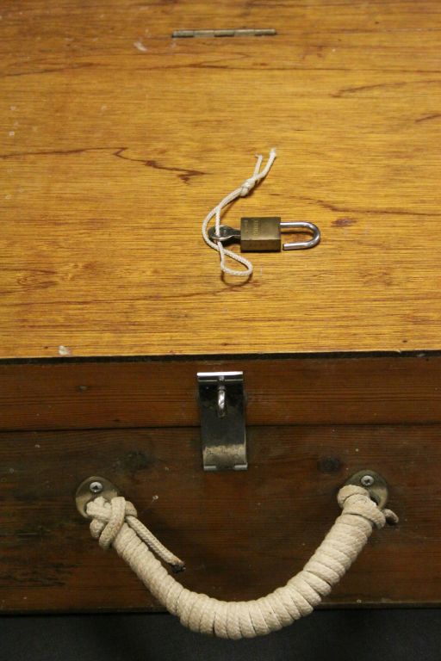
Would a ruler show the metal latch near (222,420) as wider than 10 millimetres?

yes

Do you think the brass padlock near (264,234) or the woven rope wrapping near (239,613) is bigger in real life?

the woven rope wrapping

What is the real-world size of the rope knot near (363,505) at its longest in mm?

50 millimetres

Any idea how wide the brass padlock near (264,234) is in mm?

27 millimetres

Before I go further, how long is the metal latch near (222,420) in mm?

74 millimetres

distance from camera to the white cord near (220,209) in mm?

1007 millimetres

